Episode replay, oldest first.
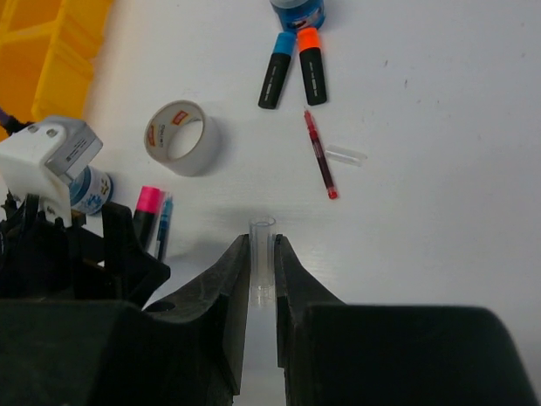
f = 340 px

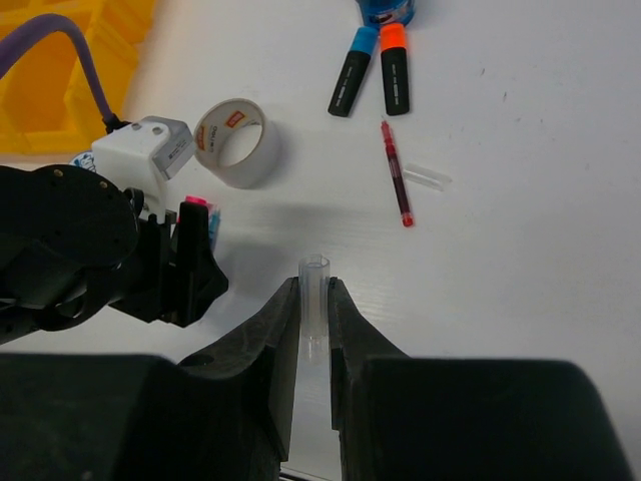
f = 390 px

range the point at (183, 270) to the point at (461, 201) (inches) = 10
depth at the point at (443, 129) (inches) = 15
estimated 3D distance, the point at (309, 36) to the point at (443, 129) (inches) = 8
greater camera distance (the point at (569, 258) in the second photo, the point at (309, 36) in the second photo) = point at (309, 36) in the second photo
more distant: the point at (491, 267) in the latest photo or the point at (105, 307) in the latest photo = point at (105, 307) in the latest photo
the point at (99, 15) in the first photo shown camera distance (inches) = 22
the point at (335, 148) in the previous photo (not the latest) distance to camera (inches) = 16
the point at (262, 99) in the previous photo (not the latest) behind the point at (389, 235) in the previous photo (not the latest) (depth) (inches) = 3
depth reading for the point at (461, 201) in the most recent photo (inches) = 14
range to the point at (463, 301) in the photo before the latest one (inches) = 12
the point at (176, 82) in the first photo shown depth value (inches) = 19
